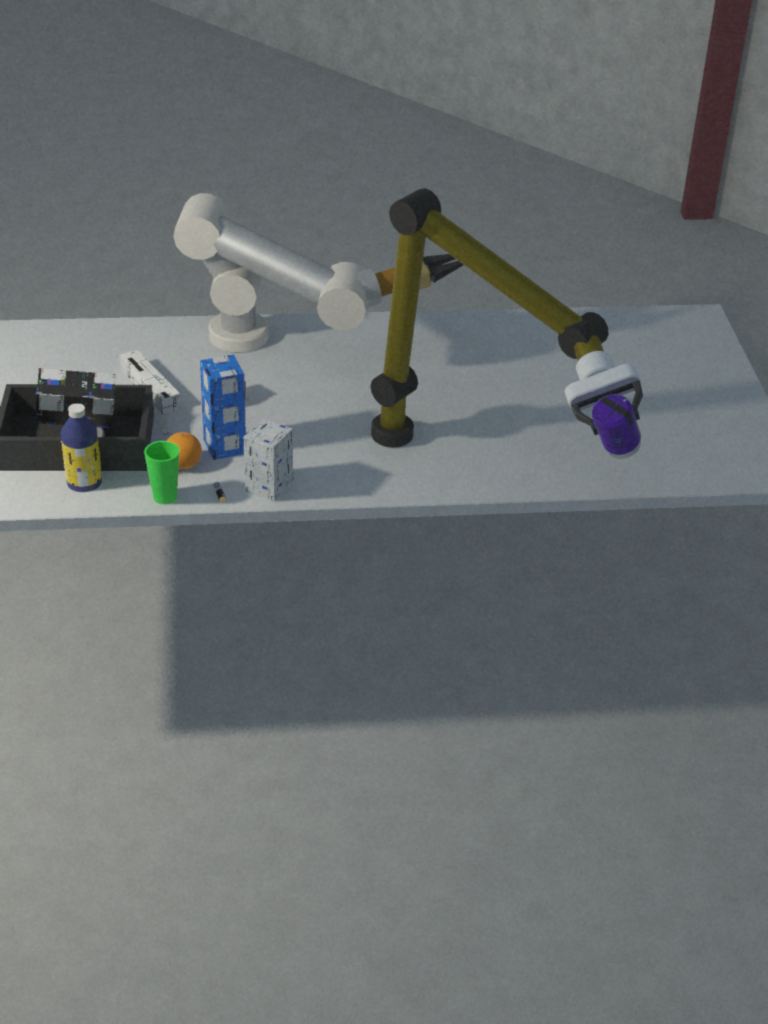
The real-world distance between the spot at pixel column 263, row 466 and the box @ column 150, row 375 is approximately 45 centimetres.
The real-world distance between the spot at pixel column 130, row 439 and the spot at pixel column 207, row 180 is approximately 264 centimetres.
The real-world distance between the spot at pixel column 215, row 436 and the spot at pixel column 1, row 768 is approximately 87 centimetres.
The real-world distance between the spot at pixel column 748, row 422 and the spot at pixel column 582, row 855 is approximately 98 centimetres.
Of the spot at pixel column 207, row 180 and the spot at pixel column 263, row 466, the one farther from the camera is the spot at pixel column 207, row 180.
